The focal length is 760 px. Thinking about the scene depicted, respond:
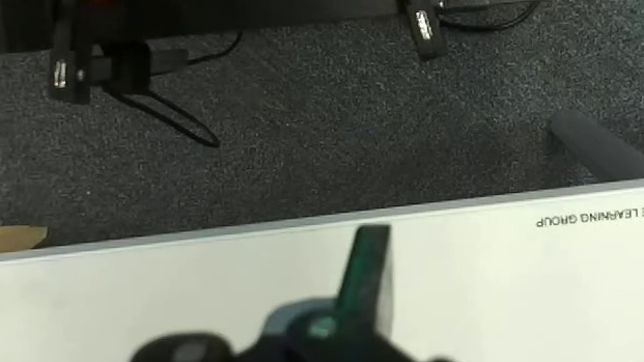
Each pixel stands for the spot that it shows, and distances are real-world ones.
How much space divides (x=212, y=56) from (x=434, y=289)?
0.88 meters

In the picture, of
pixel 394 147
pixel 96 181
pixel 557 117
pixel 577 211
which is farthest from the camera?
pixel 96 181

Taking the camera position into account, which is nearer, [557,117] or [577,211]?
[577,211]

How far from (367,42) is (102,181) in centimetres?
53.5

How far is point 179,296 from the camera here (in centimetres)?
59.5

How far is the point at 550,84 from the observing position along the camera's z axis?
1.27 metres

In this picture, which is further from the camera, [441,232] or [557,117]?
[557,117]

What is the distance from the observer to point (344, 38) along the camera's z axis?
131.3 centimetres

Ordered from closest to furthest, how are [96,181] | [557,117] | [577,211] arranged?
[577,211], [557,117], [96,181]

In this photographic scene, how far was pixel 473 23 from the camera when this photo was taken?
127.1 cm

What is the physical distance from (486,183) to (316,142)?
0.31 metres

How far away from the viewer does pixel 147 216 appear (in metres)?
1.43

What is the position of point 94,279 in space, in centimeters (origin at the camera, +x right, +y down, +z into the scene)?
(-16.4, 7.2, 60.1)

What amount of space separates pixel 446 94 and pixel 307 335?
1.22 m

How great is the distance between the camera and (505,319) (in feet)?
1.85

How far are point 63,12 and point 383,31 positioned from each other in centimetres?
82.8

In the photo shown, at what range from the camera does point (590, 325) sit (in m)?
0.56

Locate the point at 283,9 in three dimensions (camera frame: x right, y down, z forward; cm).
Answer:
(-2.6, -12.2, 54.8)

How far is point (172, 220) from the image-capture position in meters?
1.43

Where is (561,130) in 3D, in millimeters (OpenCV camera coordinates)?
(386, -82, 1188)

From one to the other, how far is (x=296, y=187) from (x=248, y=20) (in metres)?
0.83

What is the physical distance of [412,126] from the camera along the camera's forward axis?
1.33m

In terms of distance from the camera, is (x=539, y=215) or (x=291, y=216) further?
(x=291, y=216)
